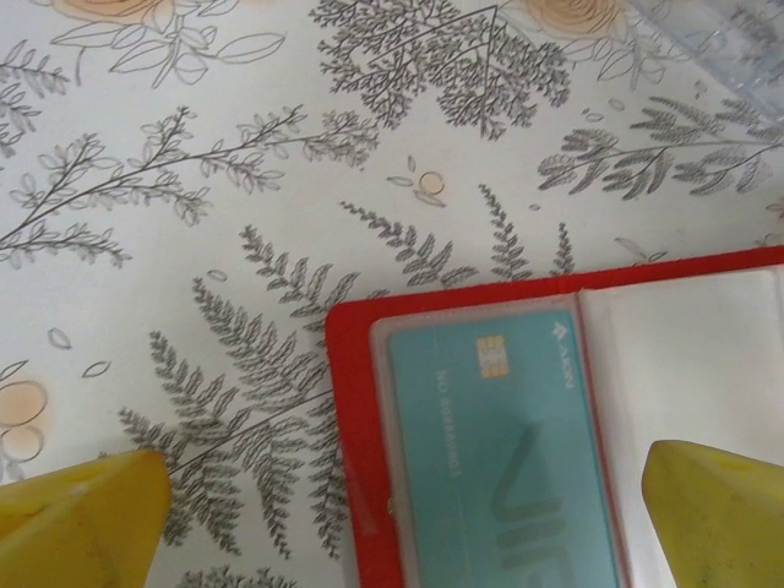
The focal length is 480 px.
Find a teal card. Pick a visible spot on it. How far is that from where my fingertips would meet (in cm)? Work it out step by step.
Where the fingertips would meet: at (405, 469), depth ≈ 9.4 cm
Teal card: at (502, 453), depth ≈ 12.6 cm
Forward = object depth - fingertip depth = 12.6 - 9.4 = 3.2 cm
Right of the fingertips ≈ 2.6 cm
Down from the fingertips ≈ 0.8 cm
Total distance = sqrt(forward^2 + right^2 + down^2) = sqrt(3.2^2 + 2.6^2 + 0.8^2) = 4.2 cm
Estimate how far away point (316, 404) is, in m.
0.131
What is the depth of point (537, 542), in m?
0.124
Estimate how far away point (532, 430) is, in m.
0.128
